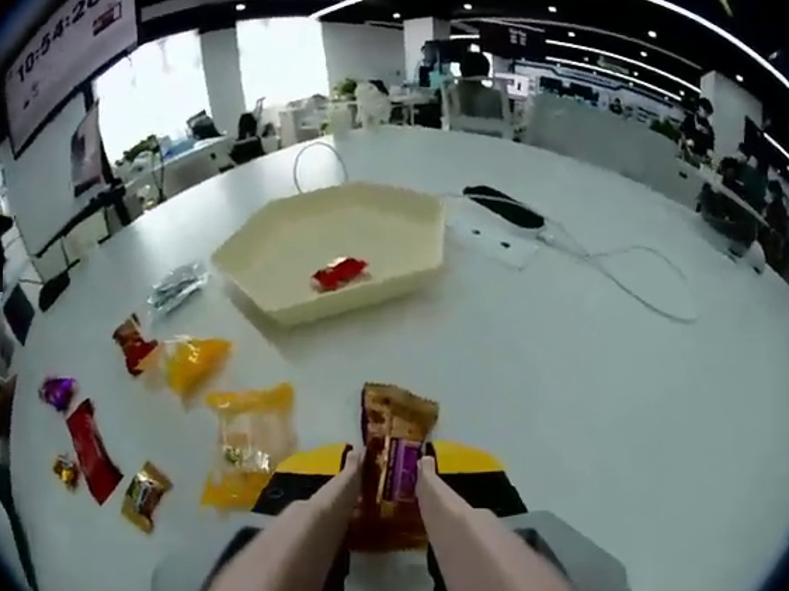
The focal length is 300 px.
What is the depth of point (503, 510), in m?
0.06
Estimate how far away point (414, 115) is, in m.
3.22
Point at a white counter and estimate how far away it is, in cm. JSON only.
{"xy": [610, 379], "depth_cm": 15.0}
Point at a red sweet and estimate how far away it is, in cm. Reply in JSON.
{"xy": [339, 273], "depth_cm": 21.7}
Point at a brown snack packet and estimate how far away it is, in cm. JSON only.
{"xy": [392, 452], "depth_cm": 11.2}
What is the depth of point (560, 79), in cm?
376.8
